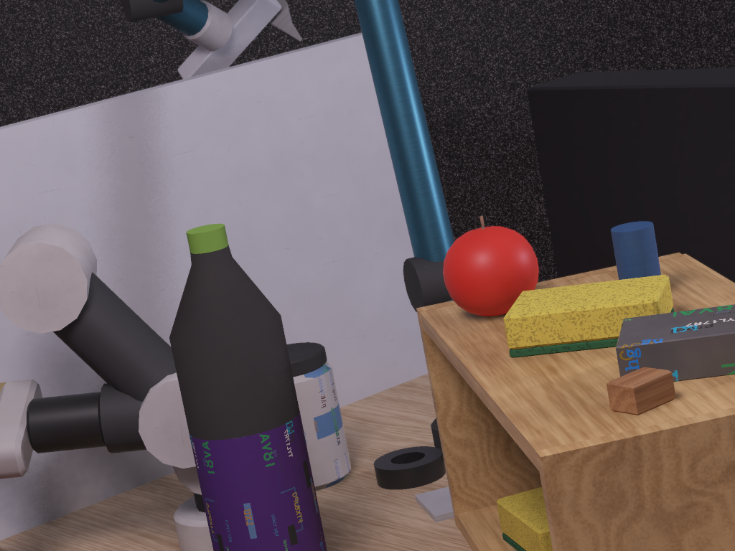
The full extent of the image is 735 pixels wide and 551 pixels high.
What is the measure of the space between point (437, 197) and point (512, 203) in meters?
2.51

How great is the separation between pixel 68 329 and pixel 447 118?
2657mm

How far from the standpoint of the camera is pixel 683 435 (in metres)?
1.31

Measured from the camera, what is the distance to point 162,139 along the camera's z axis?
2.06m

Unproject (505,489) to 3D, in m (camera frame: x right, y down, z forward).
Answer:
(0.117, 0.181, 1.773)

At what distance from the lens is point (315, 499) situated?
165.0 cm

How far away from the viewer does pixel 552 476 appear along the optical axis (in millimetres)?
1302

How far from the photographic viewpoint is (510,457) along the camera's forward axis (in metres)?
1.77

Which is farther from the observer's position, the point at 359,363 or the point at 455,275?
the point at 359,363

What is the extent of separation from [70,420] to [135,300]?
277 mm

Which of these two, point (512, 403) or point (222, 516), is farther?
point (222, 516)

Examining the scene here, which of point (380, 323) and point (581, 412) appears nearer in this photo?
point (581, 412)

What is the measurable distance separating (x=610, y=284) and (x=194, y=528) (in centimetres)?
46.0

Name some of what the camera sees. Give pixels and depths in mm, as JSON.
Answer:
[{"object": "block", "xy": [641, 391], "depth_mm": 1346}]

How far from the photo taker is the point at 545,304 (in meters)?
1.55

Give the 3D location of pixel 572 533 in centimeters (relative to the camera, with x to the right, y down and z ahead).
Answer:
(12.8, 16.1, 131.1)

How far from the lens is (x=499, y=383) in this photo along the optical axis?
148.0 centimetres

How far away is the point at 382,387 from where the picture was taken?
88.36 inches
